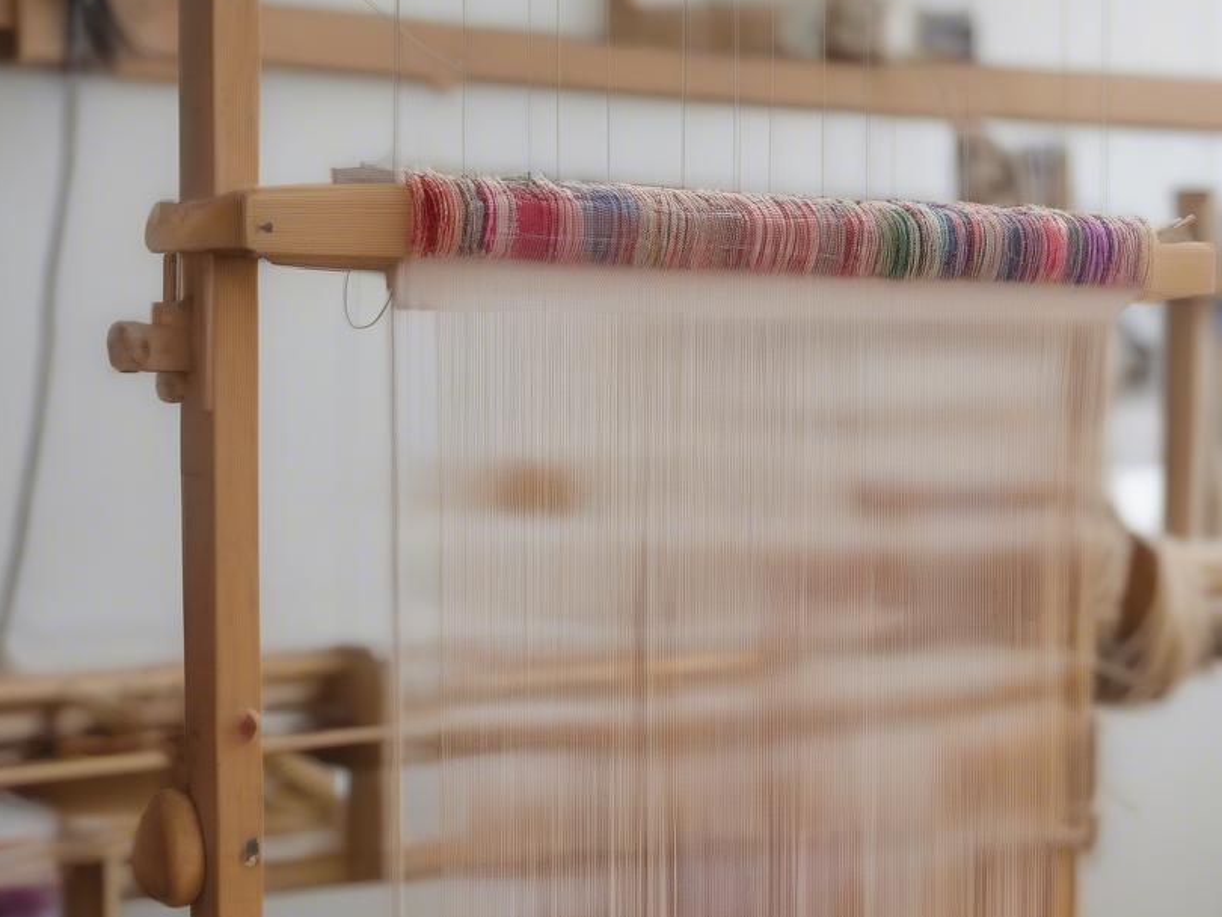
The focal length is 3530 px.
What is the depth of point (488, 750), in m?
2.16
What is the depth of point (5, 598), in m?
2.87
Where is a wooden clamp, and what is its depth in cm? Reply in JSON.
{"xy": [157, 340], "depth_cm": 203.7}
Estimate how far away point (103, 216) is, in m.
2.88
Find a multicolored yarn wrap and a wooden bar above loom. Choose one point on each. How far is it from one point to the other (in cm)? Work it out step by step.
Multicolored yarn wrap: at (770, 236), depth ≈ 216.9 cm
Wooden bar above loom: at (386, 231), depth ≈ 204.3 cm
Difference across the image ≈ 22.4 cm
Depth difference = 216.9 − 204.3 = 12.6 cm
Straight-line distance = √(difference across the image² + depth difference²) = √(22.4² + 12.6²) = 25.7 cm
